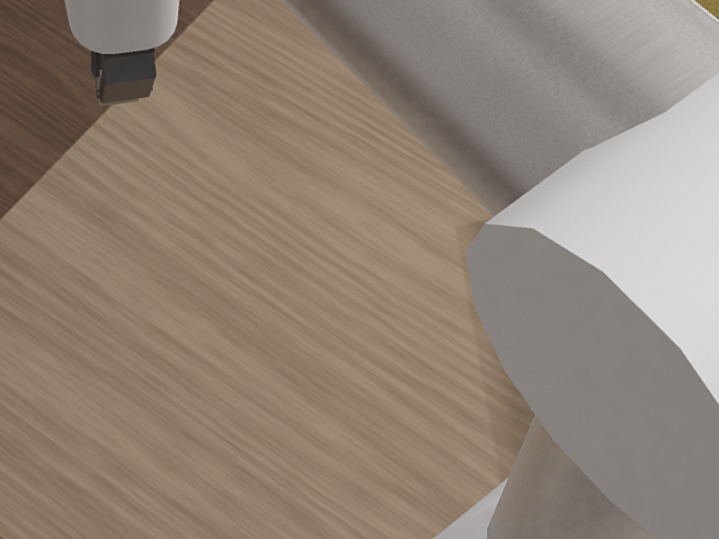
> Estimate the camera's range to the spot at pixel x=640, y=408.
[1] 17.7 cm
[2] 32.1 cm
[2] 32.1 cm
> the depth at the spot at pixel x=102, y=298?
[1] 93.5 cm
[2] 54.3 cm
[1] 93.5 cm
> Estimate the distance from the camera to the spot at pixel x=689, y=76.
[1] 33.6 cm
[2] 95.3 cm
[3] 56.6 cm
[4] 160.5 cm
[1] 33.6 cm
> Judging by depth only, is the spot at pixel x=172, y=167 nearer to the viewer than the spot at pixel x=531, y=158?
[1] No
[2] Yes
[1] No
